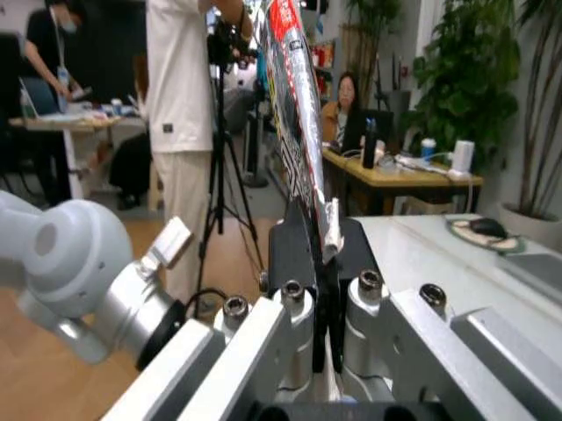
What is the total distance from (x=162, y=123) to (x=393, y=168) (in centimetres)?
124.7

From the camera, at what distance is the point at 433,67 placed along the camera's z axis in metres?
2.587

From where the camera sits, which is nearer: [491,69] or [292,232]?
[292,232]

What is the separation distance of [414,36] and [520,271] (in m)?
3.098

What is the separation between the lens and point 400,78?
11.361 feet

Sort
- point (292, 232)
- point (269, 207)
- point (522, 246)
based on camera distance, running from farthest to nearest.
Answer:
point (269, 207), point (522, 246), point (292, 232)

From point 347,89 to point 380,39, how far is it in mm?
1740

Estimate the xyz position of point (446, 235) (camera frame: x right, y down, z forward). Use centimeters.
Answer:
(52.8, 5.7, 89.1)

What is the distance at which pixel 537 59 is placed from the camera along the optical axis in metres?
2.103

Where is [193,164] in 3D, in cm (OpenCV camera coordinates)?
(-38.7, -16.0, 129.2)

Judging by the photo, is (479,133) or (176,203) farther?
(479,133)

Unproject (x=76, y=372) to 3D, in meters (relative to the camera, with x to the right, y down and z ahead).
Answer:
(-0.971, 0.581, 1.352)

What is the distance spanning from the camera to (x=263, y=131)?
489.3cm

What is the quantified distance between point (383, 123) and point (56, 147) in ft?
9.172

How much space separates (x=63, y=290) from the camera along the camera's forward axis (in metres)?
0.272

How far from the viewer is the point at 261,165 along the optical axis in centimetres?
460.3

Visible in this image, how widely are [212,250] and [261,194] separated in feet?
4.538

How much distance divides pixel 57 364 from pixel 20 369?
147 millimetres

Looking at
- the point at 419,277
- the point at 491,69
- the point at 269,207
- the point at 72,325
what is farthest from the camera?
the point at 269,207

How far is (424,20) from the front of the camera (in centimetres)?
286.4

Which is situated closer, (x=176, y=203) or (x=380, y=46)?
(x=176, y=203)

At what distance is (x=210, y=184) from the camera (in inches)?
55.80

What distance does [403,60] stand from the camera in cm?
340.0
